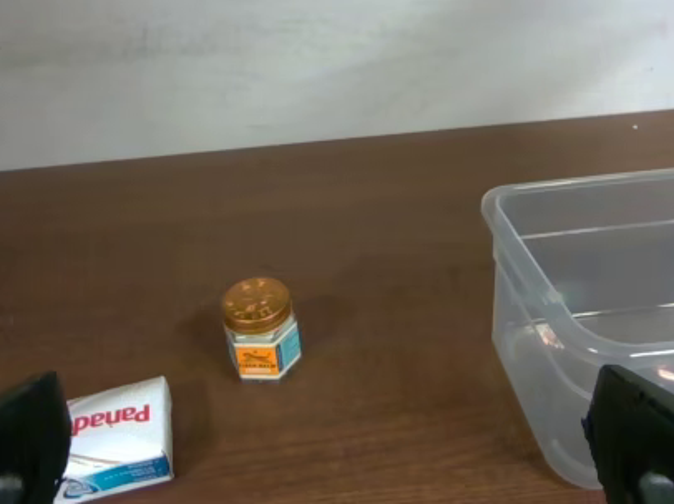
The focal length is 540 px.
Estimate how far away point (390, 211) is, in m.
0.475
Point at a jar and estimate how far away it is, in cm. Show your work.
Pixel: (256, 302)
Edge pixels: (250, 278), (272, 379)
Apparent size = √((272 - 250)² + (379 - 278)²) = 103 px
True size ≈ 5.9 cm
Distance from the camera = focal length · true size / apparent size = 540 · 5.9 / 103 = 30.9 cm
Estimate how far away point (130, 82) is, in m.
0.579
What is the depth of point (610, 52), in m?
0.600
